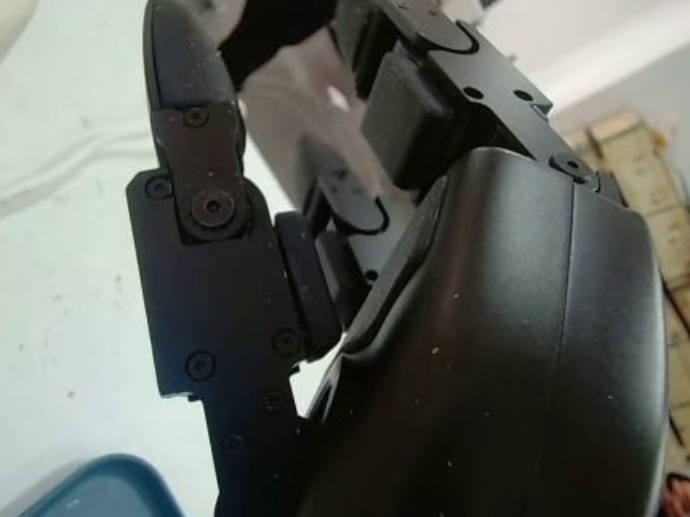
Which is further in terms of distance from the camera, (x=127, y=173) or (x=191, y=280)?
(x=127, y=173)

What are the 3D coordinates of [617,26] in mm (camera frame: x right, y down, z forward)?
(1541, -1317, 2784)

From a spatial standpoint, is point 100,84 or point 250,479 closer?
point 250,479

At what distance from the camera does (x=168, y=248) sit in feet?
0.249

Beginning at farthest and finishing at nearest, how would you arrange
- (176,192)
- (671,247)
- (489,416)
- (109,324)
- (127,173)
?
(671,247), (127,173), (109,324), (176,192), (489,416)

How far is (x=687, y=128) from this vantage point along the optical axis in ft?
8.487

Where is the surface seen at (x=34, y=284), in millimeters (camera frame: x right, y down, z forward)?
(-163, 13, 245)

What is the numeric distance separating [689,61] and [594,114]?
0.484 m

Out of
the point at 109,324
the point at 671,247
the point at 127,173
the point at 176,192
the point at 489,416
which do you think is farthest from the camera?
the point at 671,247

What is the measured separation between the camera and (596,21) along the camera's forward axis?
2808 millimetres

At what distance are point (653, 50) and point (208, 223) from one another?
3230 mm

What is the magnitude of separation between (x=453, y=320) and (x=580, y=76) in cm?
327.8

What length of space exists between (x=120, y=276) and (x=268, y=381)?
256mm

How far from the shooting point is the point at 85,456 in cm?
23.4

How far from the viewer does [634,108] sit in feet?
8.679

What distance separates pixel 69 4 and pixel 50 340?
0.260 metres

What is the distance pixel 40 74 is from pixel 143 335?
18.2 cm

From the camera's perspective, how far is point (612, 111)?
8.821ft

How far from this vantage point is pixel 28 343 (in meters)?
0.231

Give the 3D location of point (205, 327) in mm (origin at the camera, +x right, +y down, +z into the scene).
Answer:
(-21, 11, 73)

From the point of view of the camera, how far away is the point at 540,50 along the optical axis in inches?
115.20

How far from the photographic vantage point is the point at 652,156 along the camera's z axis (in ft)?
8.422

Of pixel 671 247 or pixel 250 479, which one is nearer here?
pixel 250 479
